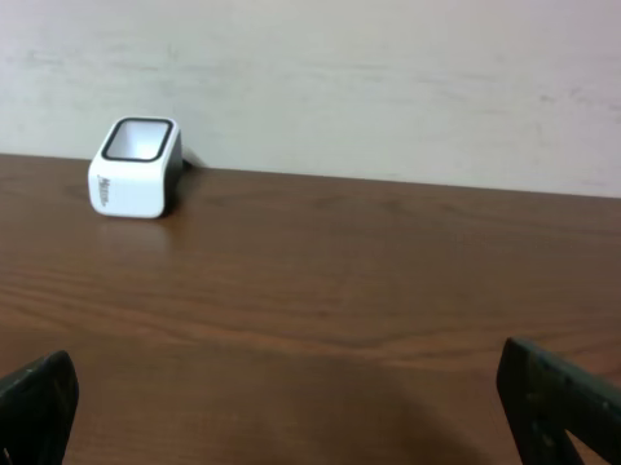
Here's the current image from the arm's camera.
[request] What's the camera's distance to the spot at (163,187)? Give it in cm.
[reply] Estimated at 45.5cm.
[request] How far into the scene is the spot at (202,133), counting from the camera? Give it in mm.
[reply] It's about 588mm away.
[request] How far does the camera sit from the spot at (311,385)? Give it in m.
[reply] The spot at (311,385) sits about 0.293m away.
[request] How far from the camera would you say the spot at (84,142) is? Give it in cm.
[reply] 60.2cm.
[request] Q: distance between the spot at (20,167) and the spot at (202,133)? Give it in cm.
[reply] It's about 27.0cm.
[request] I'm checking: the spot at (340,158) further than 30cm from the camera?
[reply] Yes
